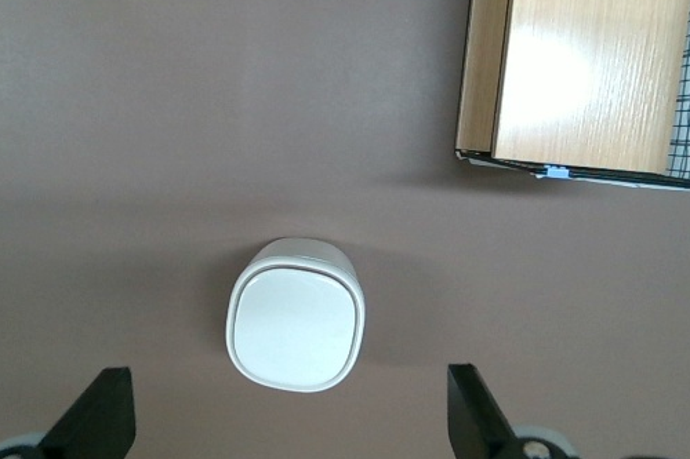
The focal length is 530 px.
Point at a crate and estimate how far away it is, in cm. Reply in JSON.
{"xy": [605, 13], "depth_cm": 46.3}
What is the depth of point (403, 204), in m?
0.64
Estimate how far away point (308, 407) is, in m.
0.67
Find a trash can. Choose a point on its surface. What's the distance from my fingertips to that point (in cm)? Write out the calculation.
Where the fingertips would meet: pixel (295, 361), depth ≈ 15.5 cm
Trash can: pixel (296, 314), depth ≈ 51.3 cm
Forward = object depth − fingertip depth = 51.3 − 15.5 = 35.8 cm
Right of the fingertips ≈ -2.2 cm
Down from the fingertips ≈ 7.8 cm
Distance = √(forward² + right² + down²) = √(35.8² + (-2.2)² + 7.8²) = 36.7 cm
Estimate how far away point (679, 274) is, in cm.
64.9
